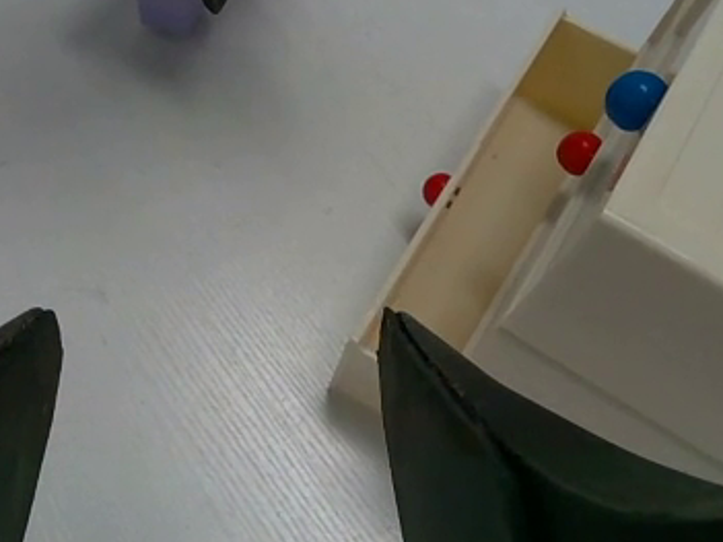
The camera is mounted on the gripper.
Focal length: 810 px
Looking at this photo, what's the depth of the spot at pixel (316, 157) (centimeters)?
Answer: 47.2 centimetres
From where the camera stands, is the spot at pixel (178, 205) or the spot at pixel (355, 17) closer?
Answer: The spot at pixel (178, 205)
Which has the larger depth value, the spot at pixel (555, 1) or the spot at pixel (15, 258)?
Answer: The spot at pixel (555, 1)
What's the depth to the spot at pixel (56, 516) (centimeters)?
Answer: 37.2 centimetres
